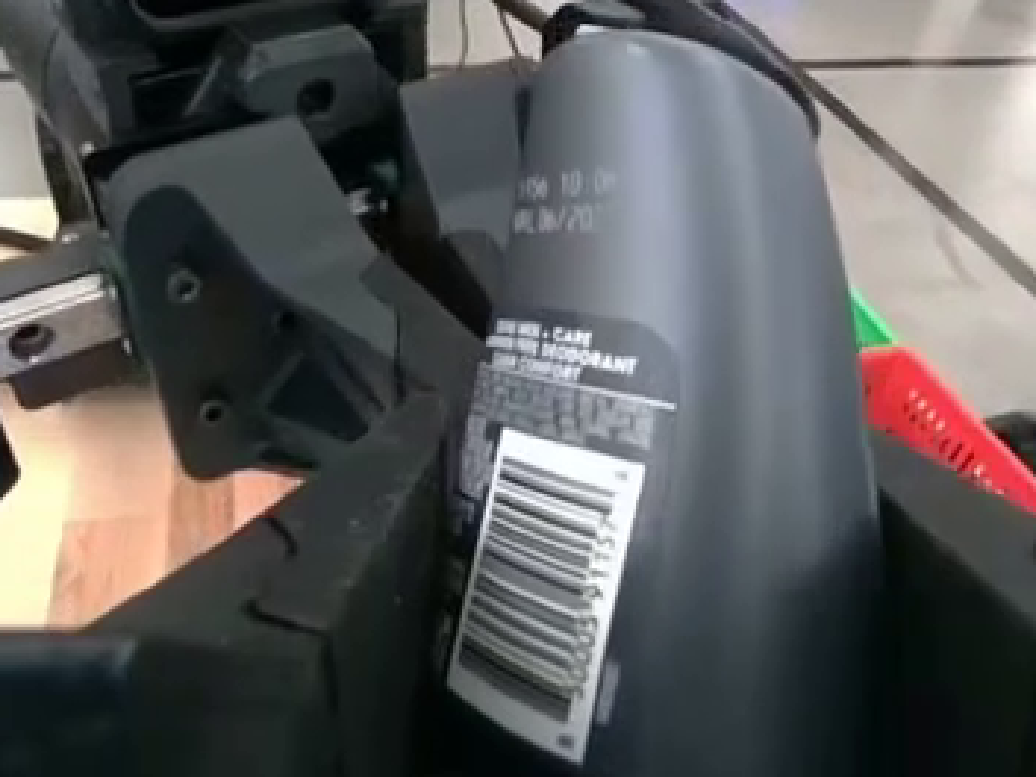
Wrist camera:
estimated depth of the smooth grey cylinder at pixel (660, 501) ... 73 millimetres
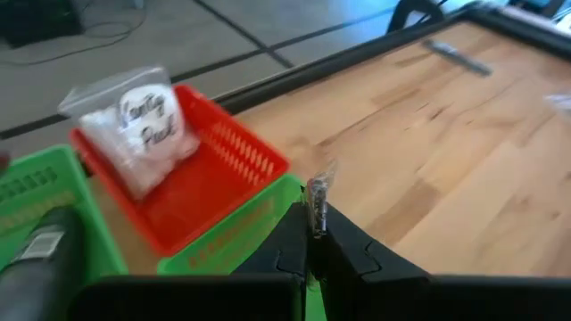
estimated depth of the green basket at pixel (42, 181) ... 224 millimetres
